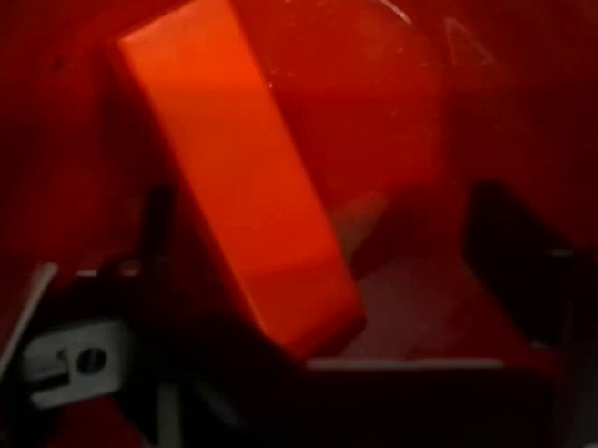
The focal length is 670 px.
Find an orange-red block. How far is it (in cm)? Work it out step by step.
Position in the image: (187, 57)
Opposite edges: (166, 14), (320, 346)
Apparent size = sqrt((320 - 166)**2 + (346 - 14)**2) = 366 px
Physical size ~ 8.5 cm
Distance = focal length * physical size / apparent size = 670 * 8.5 / 366 = 15.6 cm
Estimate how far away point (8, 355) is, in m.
0.095
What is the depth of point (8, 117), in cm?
13.3
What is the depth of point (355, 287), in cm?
16.4
